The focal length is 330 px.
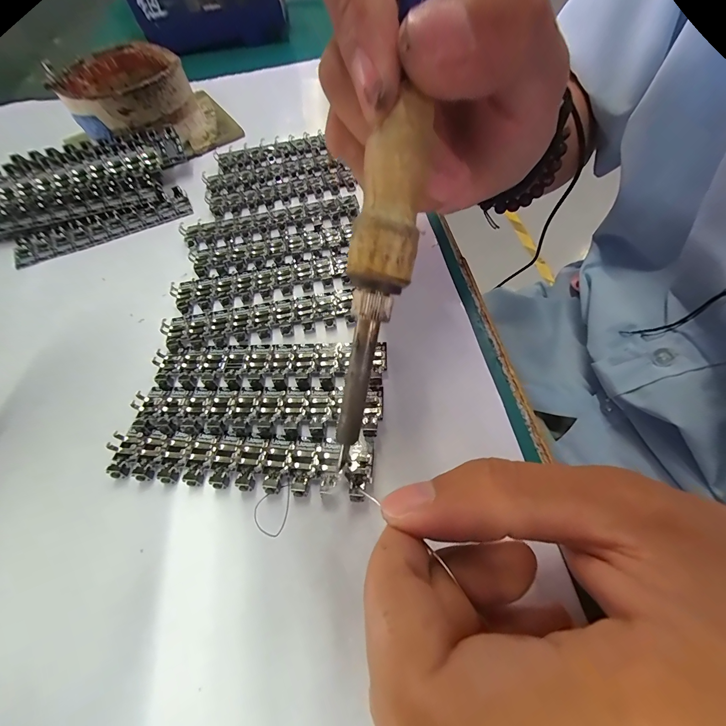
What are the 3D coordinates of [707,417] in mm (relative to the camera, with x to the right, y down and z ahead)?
(230, 36, 222)

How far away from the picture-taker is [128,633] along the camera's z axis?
0.115 meters

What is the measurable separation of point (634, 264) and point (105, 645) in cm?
41.1

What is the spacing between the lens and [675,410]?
22.8cm

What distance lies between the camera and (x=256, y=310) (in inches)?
6.99

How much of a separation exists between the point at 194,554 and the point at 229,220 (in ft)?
0.618

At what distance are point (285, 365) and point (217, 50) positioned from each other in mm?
403

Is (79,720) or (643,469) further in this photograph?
(643,469)

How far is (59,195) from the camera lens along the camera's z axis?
211mm

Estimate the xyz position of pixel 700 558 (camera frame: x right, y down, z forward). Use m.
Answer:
(0.074, 0.043, 0.072)

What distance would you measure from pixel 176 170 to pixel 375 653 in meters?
0.302

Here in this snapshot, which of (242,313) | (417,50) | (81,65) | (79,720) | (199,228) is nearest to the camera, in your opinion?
(417,50)

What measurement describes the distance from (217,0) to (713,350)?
525 millimetres

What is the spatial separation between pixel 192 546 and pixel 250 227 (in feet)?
0.570

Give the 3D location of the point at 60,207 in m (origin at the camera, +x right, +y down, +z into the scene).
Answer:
(-0.194, -0.100, 0.213)

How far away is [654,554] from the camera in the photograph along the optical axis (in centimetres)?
7.5

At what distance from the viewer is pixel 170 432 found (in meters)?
0.147

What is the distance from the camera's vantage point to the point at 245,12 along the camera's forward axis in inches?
14.46

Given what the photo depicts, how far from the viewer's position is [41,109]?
0.320 meters

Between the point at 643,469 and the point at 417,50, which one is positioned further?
the point at 643,469

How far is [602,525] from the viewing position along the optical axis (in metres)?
0.082

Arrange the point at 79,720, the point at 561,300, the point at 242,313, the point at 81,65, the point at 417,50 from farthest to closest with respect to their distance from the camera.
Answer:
the point at 561,300 → the point at 81,65 → the point at 242,313 → the point at 79,720 → the point at 417,50

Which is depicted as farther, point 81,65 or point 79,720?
point 81,65
